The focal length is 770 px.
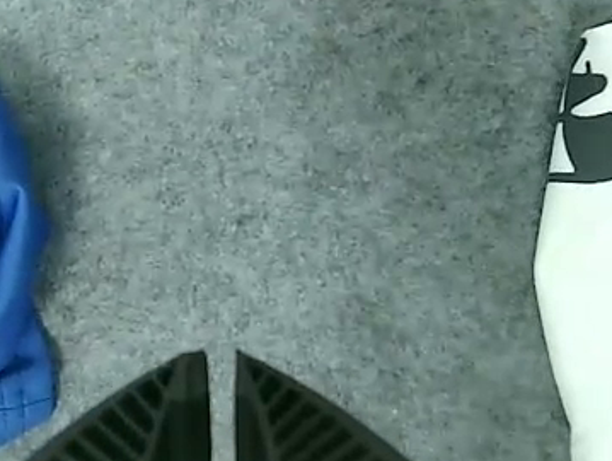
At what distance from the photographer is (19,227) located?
0.235 m

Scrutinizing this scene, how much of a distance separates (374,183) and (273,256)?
43mm

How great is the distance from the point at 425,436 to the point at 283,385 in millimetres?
159

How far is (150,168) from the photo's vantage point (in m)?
0.272

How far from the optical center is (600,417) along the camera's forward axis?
0.253 metres

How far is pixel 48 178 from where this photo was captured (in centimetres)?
27.2

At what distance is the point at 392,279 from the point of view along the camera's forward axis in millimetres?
270

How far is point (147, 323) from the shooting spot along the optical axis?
0.885 feet

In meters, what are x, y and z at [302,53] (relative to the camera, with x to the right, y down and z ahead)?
(-0.001, -0.062, 0.273)

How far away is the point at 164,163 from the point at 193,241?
0.098 ft

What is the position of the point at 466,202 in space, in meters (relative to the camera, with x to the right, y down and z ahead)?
(0.055, -0.010, 0.271)

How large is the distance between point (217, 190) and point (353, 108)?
5.6 cm

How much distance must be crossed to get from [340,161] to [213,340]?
77 mm

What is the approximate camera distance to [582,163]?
0.839ft

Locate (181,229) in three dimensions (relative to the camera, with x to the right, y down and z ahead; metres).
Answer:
(-0.044, 0.000, 0.271)

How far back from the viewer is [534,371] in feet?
0.880

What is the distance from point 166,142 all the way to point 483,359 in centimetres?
13.4

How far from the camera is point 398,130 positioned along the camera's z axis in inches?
10.70
